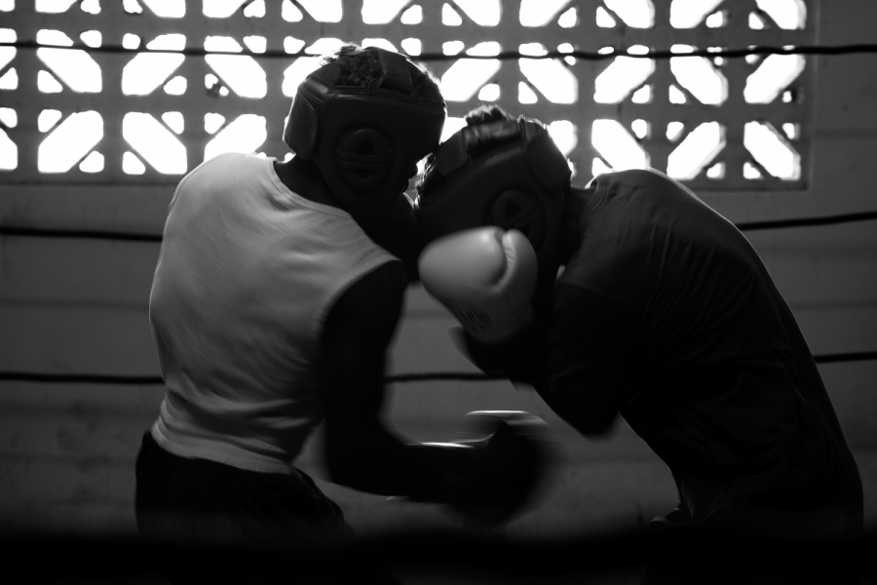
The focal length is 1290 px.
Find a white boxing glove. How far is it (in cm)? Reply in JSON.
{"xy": [482, 280], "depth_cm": 204.5}
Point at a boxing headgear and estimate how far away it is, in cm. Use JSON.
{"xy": [363, 133], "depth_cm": 193.0}
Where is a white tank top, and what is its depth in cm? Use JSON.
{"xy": [246, 312], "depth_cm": 191.8}
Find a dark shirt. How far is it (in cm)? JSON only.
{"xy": [692, 352], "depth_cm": 209.1}
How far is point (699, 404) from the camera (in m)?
2.113
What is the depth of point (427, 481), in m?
1.960
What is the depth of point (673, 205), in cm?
209.2
